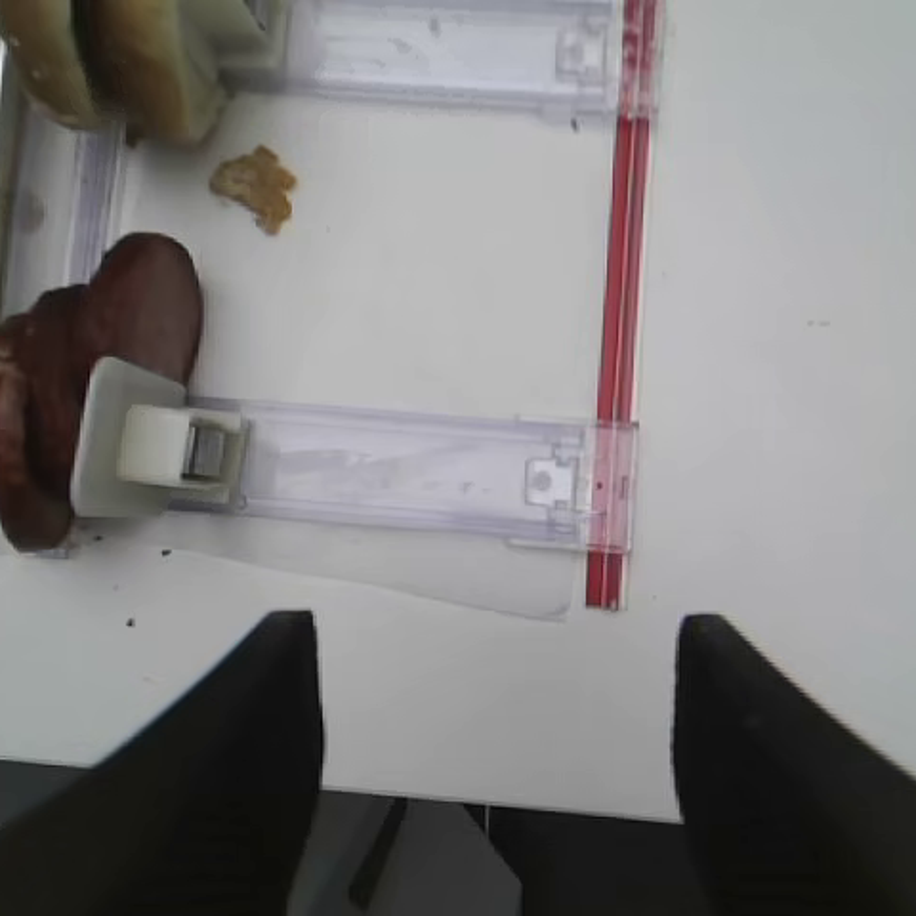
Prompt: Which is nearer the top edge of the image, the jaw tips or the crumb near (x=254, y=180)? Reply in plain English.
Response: The crumb near (x=254, y=180) is nearer the top of the image than the jaw tips.

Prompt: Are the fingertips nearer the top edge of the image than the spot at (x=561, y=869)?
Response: Yes.

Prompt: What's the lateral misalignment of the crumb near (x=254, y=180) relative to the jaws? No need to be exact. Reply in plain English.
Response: Estimate: 3 inches left.

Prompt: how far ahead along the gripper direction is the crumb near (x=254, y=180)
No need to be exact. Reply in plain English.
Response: The crumb near (x=254, y=180): 8 inches.

